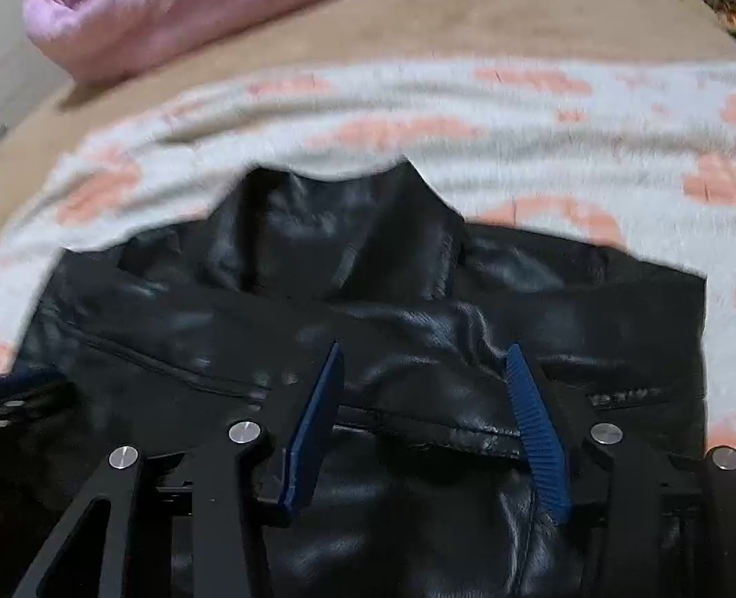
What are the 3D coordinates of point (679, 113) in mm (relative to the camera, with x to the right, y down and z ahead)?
(300, -175, 301)

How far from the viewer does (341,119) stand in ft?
1.26

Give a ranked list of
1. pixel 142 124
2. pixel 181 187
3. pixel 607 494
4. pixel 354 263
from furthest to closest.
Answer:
pixel 142 124 → pixel 181 187 → pixel 354 263 → pixel 607 494

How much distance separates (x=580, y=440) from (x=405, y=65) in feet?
1.55

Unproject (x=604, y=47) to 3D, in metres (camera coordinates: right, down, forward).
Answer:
(0.313, -0.336, 0.434)

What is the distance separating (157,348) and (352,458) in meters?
0.13

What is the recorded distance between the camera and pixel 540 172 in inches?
11.27

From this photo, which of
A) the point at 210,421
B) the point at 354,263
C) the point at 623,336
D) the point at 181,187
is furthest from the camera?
the point at 181,187

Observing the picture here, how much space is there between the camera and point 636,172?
0.867 ft

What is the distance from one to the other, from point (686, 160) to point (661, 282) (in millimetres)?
181

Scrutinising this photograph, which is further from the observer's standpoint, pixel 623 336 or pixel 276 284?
pixel 276 284

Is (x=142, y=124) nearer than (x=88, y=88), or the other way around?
(x=142, y=124)

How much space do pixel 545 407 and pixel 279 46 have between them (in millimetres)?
736

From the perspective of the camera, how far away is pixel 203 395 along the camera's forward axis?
0.20 meters

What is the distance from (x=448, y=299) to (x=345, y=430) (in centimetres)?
7.7

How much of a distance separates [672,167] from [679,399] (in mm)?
219

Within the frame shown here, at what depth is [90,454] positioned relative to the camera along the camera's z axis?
7.35 inches

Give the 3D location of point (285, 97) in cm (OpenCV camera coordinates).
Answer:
(-9.4, -21.2, 41.5)

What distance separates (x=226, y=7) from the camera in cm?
71.3

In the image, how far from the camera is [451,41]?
1.662ft

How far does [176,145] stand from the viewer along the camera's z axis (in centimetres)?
41.9

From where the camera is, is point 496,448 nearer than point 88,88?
Yes

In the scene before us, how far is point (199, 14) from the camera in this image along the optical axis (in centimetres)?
70.1
